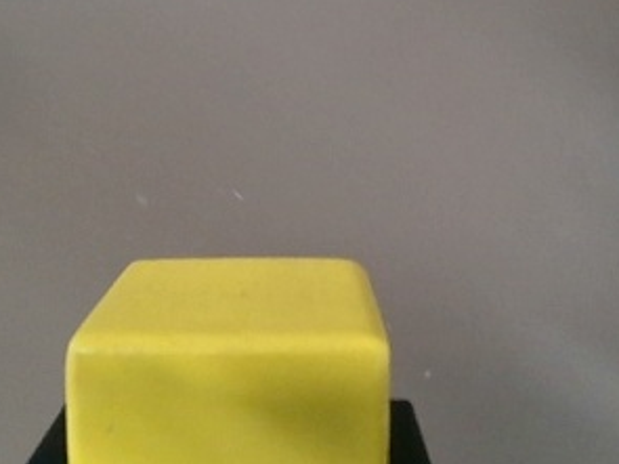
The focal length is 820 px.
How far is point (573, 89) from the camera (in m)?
0.442
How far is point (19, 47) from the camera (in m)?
0.442
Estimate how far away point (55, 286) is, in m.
0.464
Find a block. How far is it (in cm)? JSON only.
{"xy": [225, 381], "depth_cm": 13.1}
